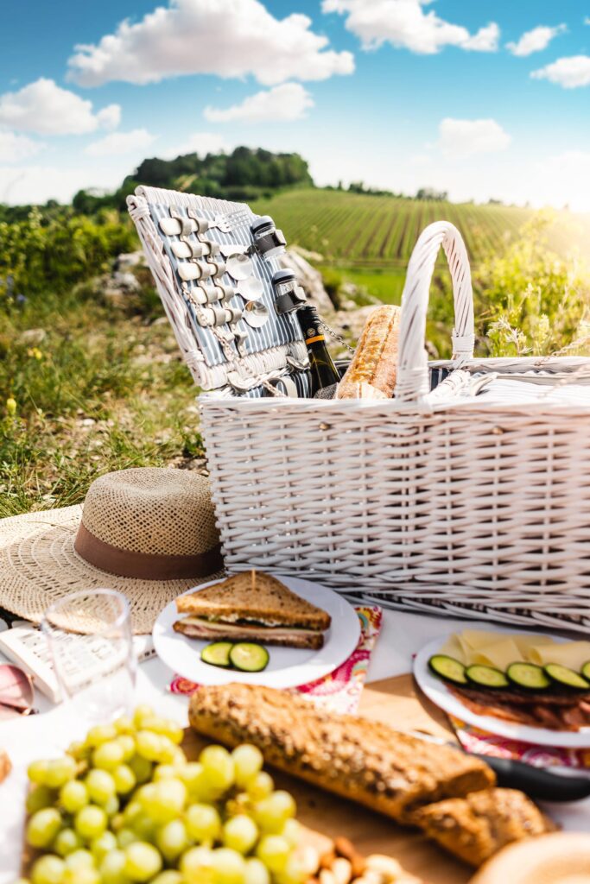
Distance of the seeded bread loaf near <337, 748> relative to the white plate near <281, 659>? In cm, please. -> That's roughly 17.7 centimetres.
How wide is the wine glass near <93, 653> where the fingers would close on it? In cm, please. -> Probably around 6.8 centimetres.
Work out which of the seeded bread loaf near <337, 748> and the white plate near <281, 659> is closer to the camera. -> Pretty sure it's the seeded bread loaf.
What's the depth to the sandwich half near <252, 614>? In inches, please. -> The sandwich half near <252, 614> sits about 33.9 inches away.
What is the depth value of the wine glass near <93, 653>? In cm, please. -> I'd say 73.8 centimetres.
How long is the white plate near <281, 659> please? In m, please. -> 0.192 metres end to end.
